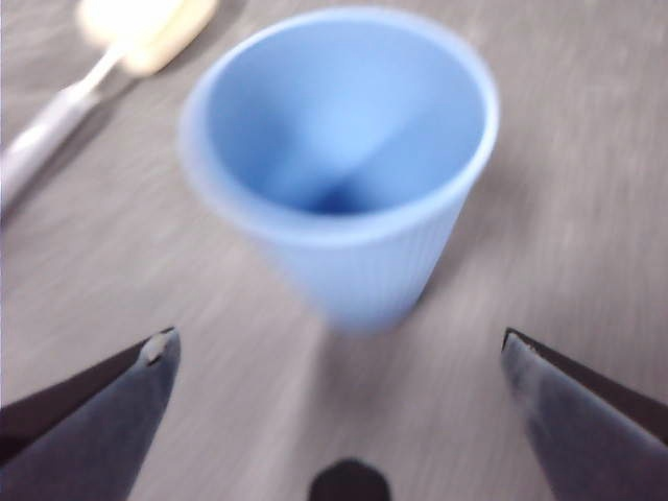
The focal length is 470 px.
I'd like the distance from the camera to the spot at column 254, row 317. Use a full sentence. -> The depth of the spot at column 254, row 317 is 0.212 m.
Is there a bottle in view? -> no
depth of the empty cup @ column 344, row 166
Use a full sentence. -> The camera is separated from the empty cup @ column 344, row 166 by 0.180 m.
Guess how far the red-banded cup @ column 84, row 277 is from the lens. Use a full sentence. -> I can't see the red-banded cup here.
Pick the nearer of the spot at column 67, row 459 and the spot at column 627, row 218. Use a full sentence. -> Comparing how far the spot at column 67, row 459 and the spot at column 627, row 218 are from the camera, the nearer is the spot at column 67, row 459.
